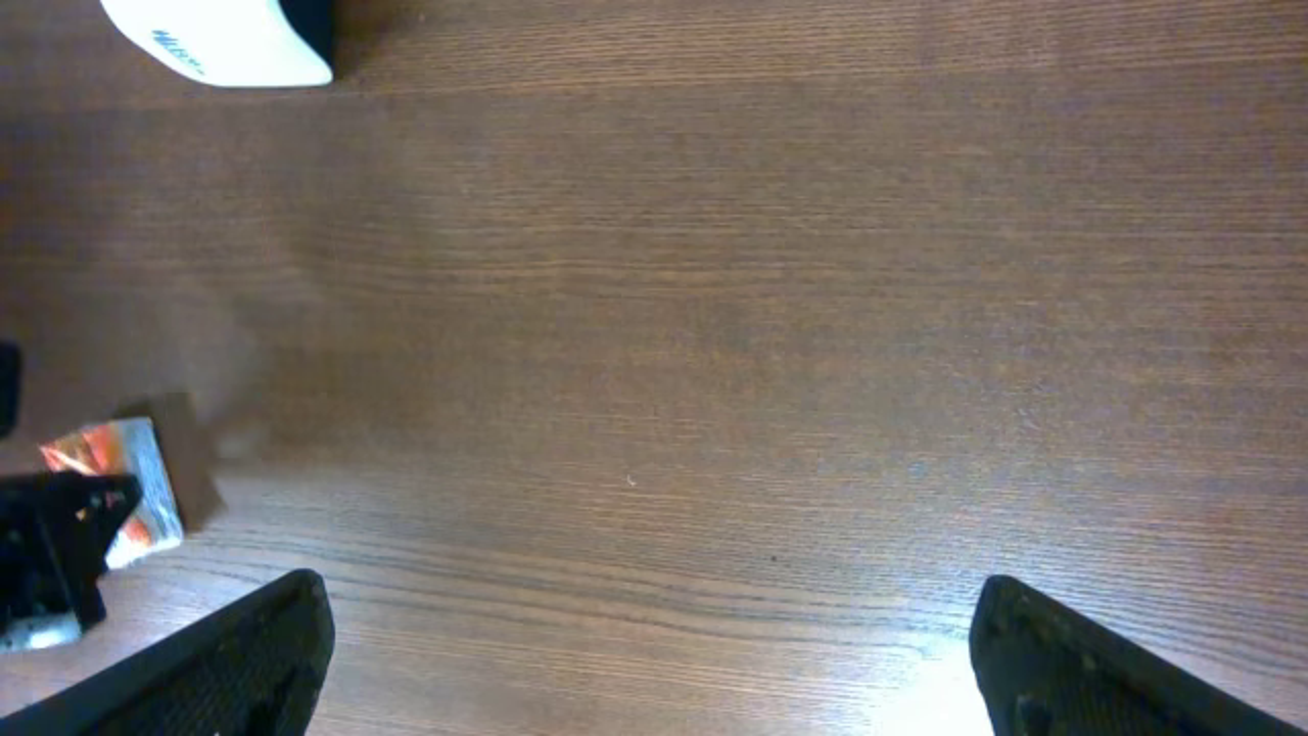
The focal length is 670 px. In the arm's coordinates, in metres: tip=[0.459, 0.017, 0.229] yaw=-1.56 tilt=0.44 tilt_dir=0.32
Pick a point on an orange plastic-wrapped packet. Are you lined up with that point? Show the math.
Orange plastic-wrapped packet: at (111, 448)
Where the gripper would land: (716, 431)
Offset right in the image ≈ -0.330 m
Offset up in the image ≈ -0.016 m
Image right, in the arm's axes = (cos(yaw), sin(yaw)) = (cos(-1.56), sin(-1.56)) = (0.011, -1.000)
Image up, in the arm's axes = (-sin(yaw), cos(yaw)) = (1.000, 0.011)
Move = offset right * image right + offset up * image up = -0.330 * (0.011, -1.000) + (-0.016) * (1.000, 0.011) = (-0.020, 0.330) m
New position = tip + move = (0.459, 0.017) + (-0.020, 0.330) = (0.439, 0.347) m
Length of the move = sqrt((-0.020)^2 + 0.330^2) = 0.331 m
Lined up (within 0.02 m)? 0.331 >= 0.02, so no
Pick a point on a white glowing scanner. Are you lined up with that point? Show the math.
White glowing scanner: at (229, 41)
Where the gripper would land: (716, 431)
Offset right in the image ≈ -0.228 m
Offset up in the image ≈ 0.183 m
Image right, in the arm's axes = (cos(yaw), sin(yaw)) = (cos(-1.56), sin(-1.56)) = (0.011, -1.000)
Image up, in the arm's axes = (-sin(yaw), cos(yaw)) = (1.000, 0.011)
Move = offset right * image right + offset up * image up = -0.228 * (0.011, -1.000) + 0.183 * (1.000, 0.011) = (0.180, 0.230) m
New position = tip + move = (0.459, 0.017) + (0.180, 0.230) = (0.639, 0.247) m
Length of the move = sqrt(0.180^2 + 0.230^2) = 0.292 m
Lined up (within 0.02 m)? 0.292 >= 0.02, so no
